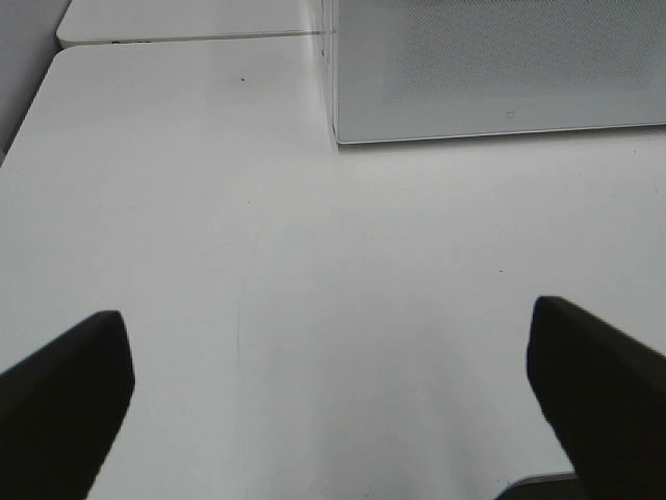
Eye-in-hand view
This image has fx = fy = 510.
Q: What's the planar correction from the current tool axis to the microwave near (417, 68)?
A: right: 3.4 in, up: 1.6 in
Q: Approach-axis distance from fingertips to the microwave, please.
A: 15.6 in
